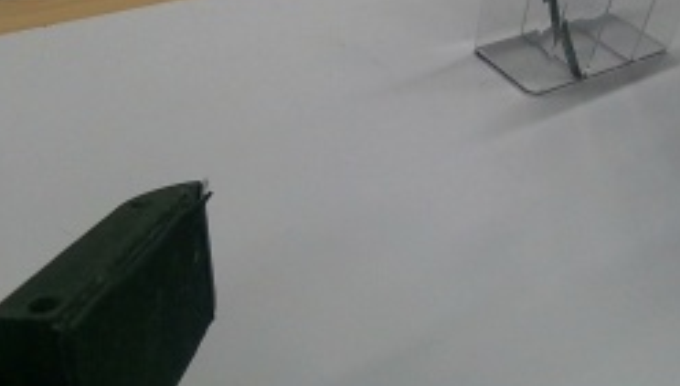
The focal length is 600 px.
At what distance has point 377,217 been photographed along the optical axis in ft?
0.868

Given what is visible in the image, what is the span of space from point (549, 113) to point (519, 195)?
73mm

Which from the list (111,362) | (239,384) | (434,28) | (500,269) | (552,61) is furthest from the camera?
(434,28)

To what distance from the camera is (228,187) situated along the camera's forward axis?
0.278 meters

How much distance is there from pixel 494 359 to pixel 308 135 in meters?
0.148

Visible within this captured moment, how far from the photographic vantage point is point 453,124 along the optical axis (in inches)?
12.37

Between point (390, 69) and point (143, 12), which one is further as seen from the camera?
point (143, 12)

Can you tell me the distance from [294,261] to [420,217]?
2.34 inches

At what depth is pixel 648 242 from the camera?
0.253 m

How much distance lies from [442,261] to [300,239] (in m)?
0.061

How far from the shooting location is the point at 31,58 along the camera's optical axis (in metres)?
0.352

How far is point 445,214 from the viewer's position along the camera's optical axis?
0.871 ft

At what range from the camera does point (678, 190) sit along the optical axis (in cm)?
27.7

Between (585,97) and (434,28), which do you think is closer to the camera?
(585,97)

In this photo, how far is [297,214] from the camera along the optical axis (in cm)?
26.6

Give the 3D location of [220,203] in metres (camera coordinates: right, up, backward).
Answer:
(-0.052, -0.005, -0.272)

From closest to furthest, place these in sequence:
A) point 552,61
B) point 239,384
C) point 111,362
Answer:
point 111,362 < point 239,384 < point 552,61

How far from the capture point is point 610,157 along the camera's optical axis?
295 mm

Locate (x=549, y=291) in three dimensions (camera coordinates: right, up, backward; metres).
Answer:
(0.085, -0.040, -0.234)

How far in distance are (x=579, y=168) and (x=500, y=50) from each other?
3.72 inches

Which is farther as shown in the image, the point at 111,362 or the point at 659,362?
the point at 659,362

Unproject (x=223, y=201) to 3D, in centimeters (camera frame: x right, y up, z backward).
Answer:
(-5.1, -0.3, -27.3)

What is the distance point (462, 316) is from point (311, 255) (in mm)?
66
